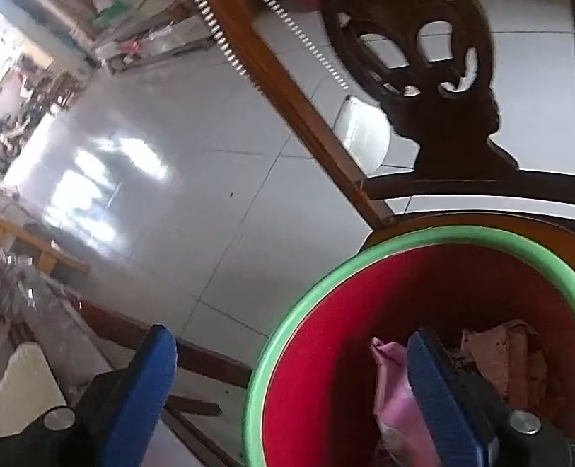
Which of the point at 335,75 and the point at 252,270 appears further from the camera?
the point at 335,75

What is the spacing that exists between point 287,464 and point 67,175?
3.378 metres

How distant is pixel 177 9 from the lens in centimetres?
241.8

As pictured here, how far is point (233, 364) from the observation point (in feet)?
3.650

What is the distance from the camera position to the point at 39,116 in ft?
14.523

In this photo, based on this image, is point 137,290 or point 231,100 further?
point 231,100

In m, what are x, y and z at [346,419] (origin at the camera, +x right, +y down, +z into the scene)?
(0.055, 0.172, 0.374)

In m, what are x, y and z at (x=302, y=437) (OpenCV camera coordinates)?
(0.012, 0.165, 0.324)

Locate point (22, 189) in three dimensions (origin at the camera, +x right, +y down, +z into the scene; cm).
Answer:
(-278.3, -44.7, 395.9)

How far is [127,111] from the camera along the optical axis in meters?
2.926

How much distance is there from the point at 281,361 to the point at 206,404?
0.958 m

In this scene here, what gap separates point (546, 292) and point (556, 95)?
3.405 feet

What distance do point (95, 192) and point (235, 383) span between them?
191.3cm

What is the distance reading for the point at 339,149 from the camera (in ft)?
1.868

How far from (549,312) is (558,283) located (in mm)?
45

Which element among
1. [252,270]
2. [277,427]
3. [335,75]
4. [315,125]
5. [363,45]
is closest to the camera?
[277,427]

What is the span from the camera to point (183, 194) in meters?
1.877

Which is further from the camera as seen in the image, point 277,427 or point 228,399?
point 228,399

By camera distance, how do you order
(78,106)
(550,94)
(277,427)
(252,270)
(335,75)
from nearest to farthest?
(277,427)
(550,94)
(252,270)
(335,75)
(78,106)

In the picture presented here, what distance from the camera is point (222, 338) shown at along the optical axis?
1328 millimetres

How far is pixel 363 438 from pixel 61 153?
13.058ft

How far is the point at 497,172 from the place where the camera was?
18.04 inches

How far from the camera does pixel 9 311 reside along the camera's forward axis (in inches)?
20.42
